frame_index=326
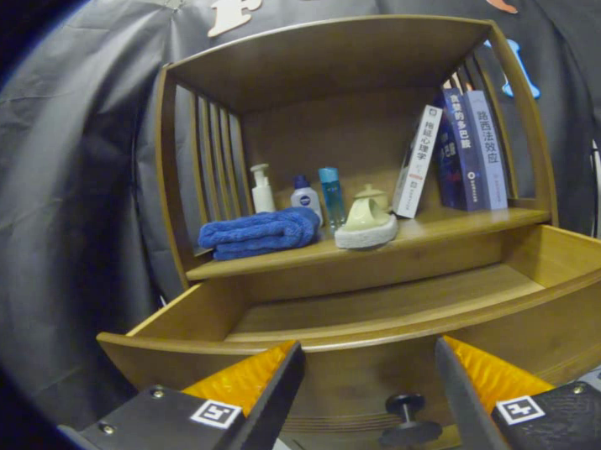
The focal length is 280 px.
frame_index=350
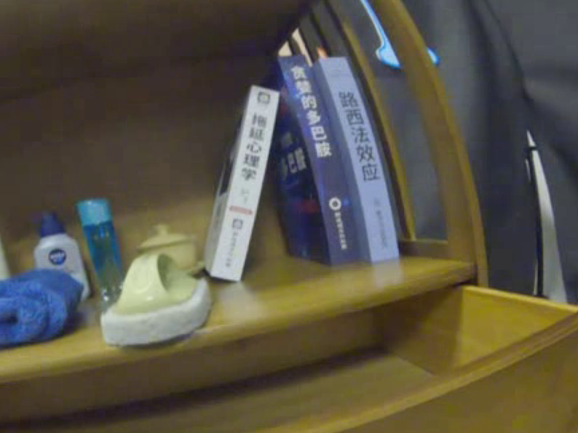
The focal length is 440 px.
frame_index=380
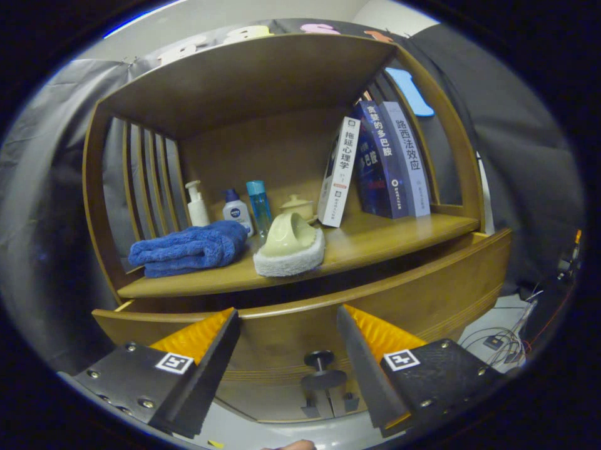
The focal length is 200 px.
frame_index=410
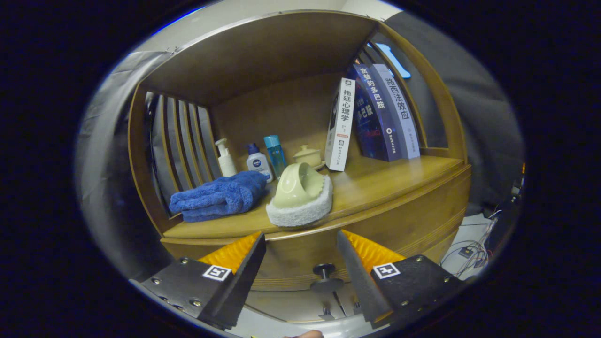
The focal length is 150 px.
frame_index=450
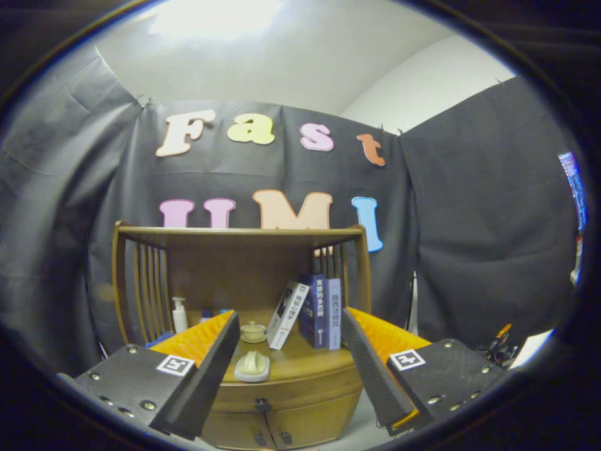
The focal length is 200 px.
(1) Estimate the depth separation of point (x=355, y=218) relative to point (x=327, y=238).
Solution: 46.1 cm
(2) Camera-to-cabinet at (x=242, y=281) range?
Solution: 67.3 cm
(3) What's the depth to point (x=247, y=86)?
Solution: 164.9 cm
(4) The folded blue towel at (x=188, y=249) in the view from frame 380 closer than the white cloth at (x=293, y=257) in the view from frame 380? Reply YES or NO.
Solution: NO
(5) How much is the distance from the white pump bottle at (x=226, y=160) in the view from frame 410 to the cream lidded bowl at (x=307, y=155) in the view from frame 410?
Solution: 24.0 cm
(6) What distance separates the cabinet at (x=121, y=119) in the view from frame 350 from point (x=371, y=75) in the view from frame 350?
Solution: 37.1 cm
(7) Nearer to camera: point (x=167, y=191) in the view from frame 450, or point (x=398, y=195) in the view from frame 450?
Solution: point (x=167, y=191) in the view from frame 450
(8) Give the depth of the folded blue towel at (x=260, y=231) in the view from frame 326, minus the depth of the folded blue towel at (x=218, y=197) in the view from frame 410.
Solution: 19.0 cm
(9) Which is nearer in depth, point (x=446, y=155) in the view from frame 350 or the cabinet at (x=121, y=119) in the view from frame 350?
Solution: point (x=446, y=155) in the view from frame 350
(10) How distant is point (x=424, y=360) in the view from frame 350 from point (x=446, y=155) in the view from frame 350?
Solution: 21.6 cm
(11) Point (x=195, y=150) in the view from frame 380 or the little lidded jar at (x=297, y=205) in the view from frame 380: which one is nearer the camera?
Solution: the little lidded jar at (x=297, y=205) in the view from frame 380
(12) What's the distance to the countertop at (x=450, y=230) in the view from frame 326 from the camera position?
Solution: 30.1 cm
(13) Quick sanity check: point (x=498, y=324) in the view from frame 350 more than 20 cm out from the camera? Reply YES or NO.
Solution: YES
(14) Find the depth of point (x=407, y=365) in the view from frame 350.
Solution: 41.4 cm
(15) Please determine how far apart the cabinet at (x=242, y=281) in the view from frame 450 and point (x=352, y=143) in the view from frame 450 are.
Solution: 107.8 cm
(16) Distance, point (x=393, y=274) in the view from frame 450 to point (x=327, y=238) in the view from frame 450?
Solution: 64.5 cm
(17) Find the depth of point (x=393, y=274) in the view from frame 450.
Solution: 93.8 cm
